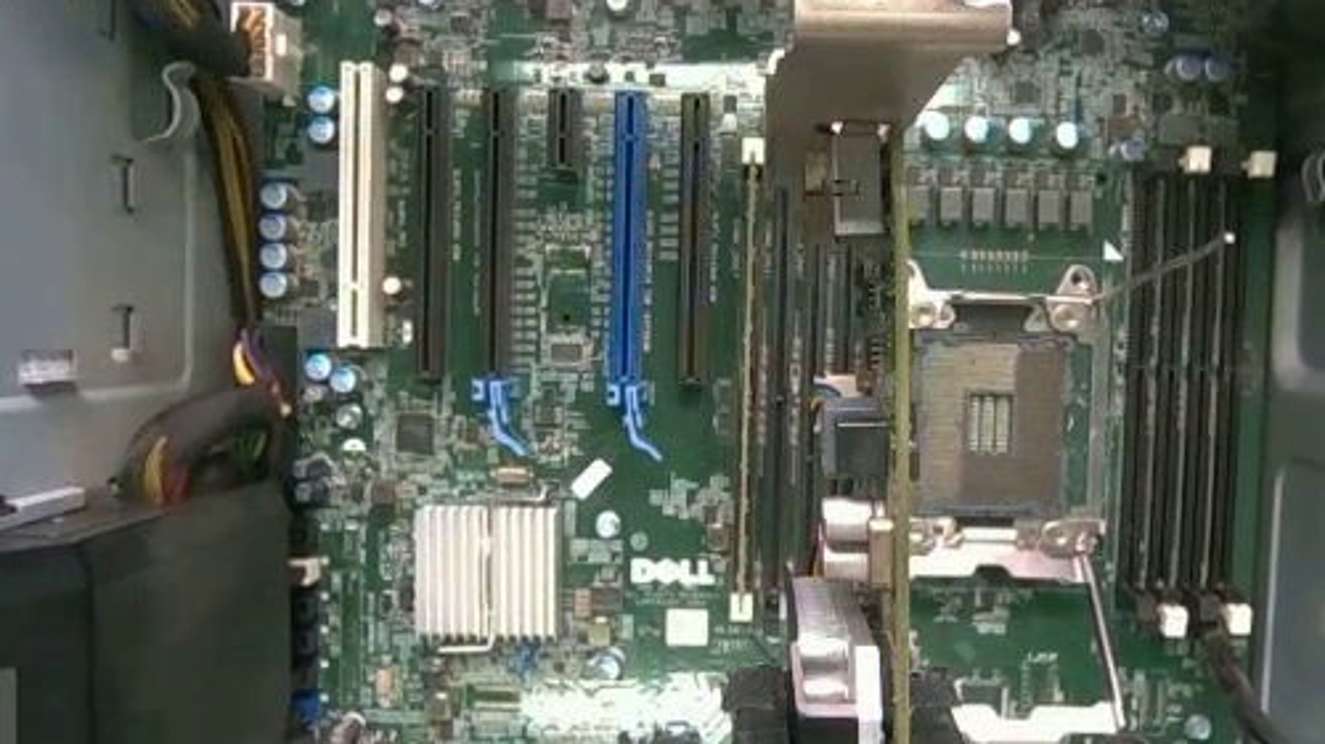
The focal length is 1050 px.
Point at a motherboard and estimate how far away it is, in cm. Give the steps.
Pixel: (557, 303)
Endpoints: (300, 398), (1256, 354)
Span in the image = √((1256 - 300)² + (398 - 354)²) = 957 px
Physical span ≈ 30.3 cm
Distance = focal length × physical span / span in the image = 1050 × 30.3 / 957 = 33.2 cm
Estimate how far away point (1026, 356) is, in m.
0.33
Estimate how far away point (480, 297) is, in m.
0.33
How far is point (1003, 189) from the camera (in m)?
0.33
